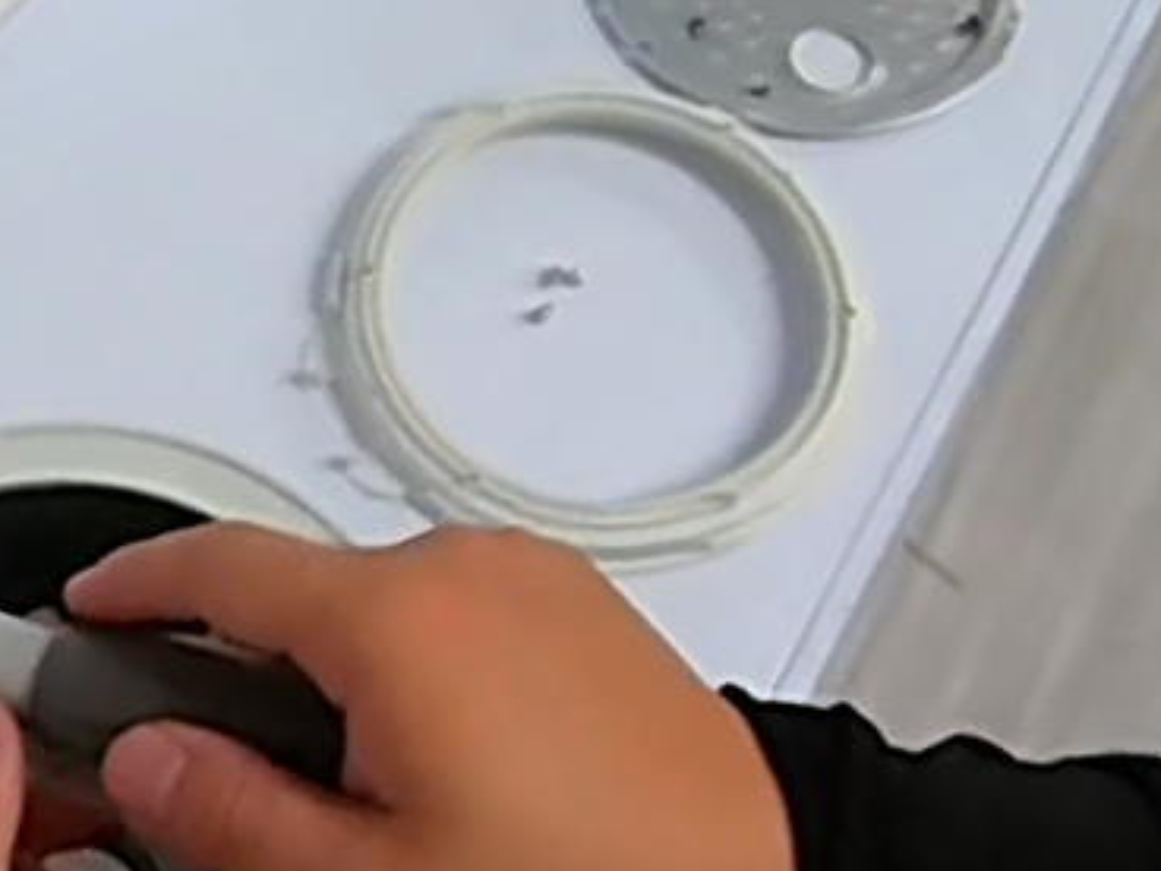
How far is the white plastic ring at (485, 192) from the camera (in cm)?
71.8
